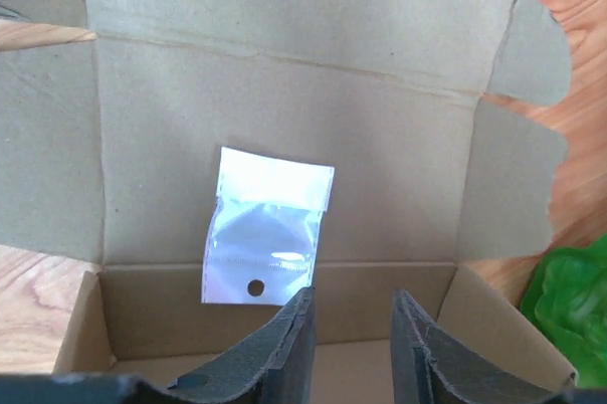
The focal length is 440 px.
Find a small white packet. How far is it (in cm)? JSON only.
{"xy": [272, 191], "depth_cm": 19.6}
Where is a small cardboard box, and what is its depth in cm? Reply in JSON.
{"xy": [338, 82], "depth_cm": 19.5}
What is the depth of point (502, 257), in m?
0.263
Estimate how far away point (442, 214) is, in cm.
23.7
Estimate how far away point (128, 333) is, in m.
0.198
